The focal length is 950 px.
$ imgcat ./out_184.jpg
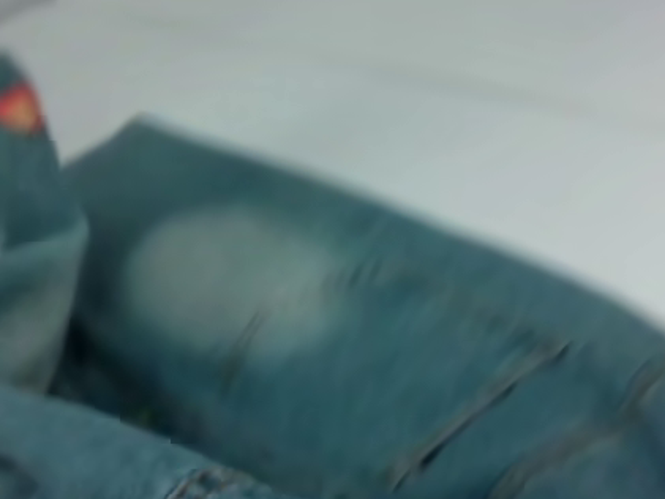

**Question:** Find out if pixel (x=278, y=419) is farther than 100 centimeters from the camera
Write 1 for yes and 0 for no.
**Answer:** 0

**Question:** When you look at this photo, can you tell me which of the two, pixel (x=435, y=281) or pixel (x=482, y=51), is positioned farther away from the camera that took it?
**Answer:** pixel (x=482, y=51)

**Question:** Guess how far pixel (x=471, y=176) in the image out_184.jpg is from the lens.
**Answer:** 52.3 centimeters

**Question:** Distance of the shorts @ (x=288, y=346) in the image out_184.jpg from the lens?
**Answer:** 43.5 centimeters

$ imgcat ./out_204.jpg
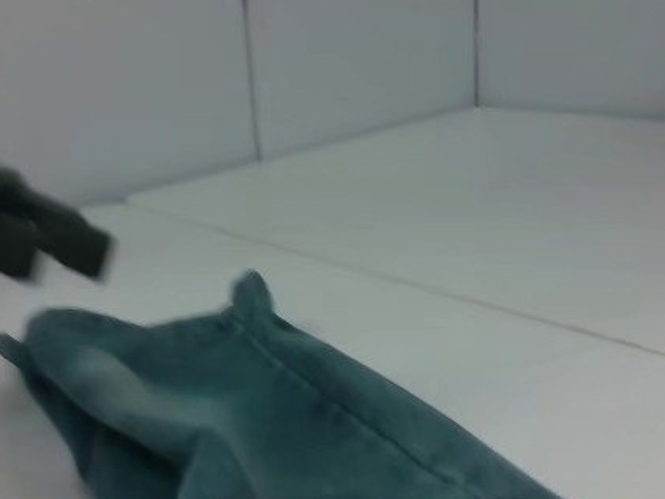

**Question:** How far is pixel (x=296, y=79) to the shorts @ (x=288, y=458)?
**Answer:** 75.7 centimeters

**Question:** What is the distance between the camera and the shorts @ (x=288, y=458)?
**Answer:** 41.9 centimeters

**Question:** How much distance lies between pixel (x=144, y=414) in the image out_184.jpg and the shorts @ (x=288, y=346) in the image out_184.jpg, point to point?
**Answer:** 7.1 centimeters

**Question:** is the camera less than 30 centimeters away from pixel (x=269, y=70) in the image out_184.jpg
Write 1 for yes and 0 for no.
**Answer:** 0

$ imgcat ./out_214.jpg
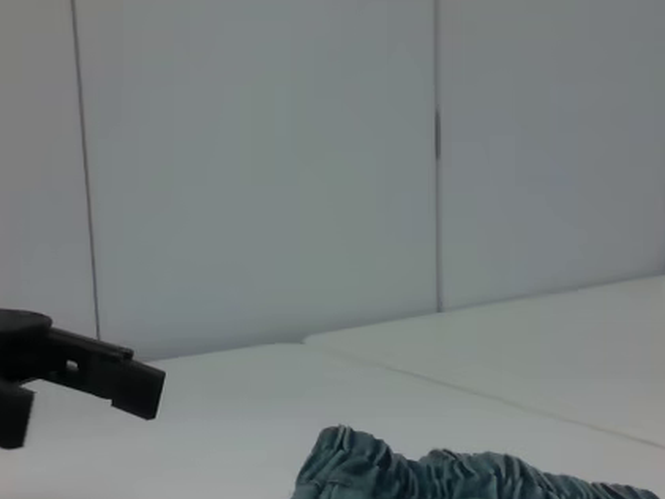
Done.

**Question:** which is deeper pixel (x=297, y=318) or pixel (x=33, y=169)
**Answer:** pixel (x=297, y=318)

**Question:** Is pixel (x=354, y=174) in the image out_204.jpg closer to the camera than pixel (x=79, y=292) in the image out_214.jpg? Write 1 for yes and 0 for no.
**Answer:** 0

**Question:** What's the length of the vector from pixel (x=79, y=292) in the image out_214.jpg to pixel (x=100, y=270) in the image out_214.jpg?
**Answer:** 2.6 centimeters

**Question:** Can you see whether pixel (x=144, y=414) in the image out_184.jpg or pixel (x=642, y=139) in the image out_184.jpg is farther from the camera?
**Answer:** pixel (x=642, y=139) in the image out_184.jpg

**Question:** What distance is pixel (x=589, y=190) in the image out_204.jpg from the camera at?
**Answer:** 90.0 centimeters

